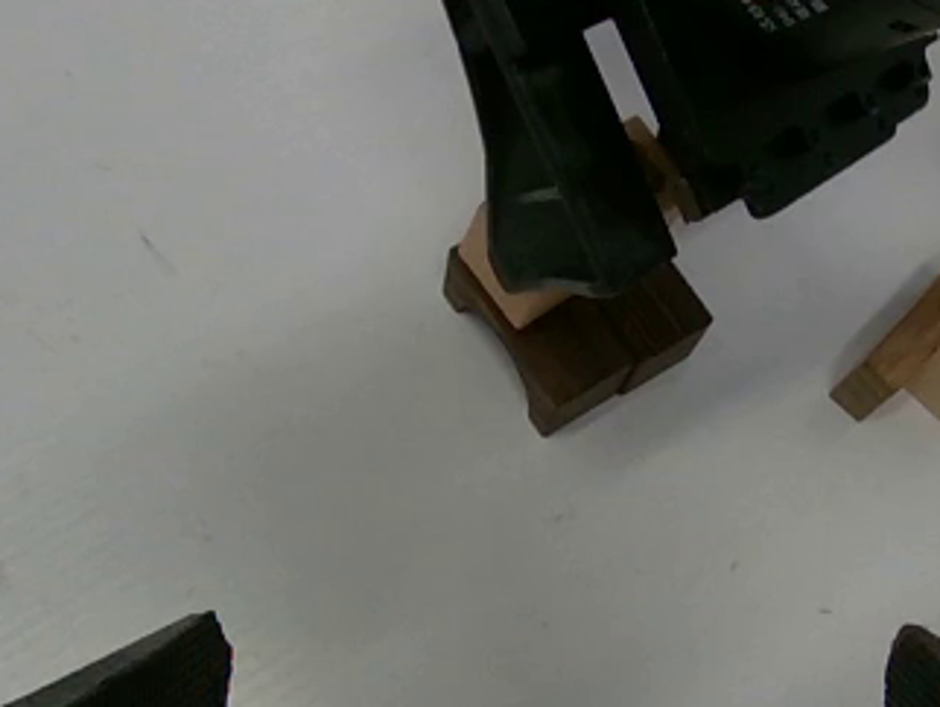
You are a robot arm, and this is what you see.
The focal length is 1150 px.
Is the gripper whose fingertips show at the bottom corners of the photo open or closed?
It is open, with its two fingertips wide apart.
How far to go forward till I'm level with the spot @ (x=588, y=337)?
17.9 centimeters
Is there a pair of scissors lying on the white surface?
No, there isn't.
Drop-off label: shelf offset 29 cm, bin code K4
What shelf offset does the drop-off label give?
29 cm
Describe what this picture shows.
A black mechanical gripper reaches in from the top over dark and light wooden blocks on a white surface, with more wooden pieces at the right edge and two dark fingertips in the bottom corners.
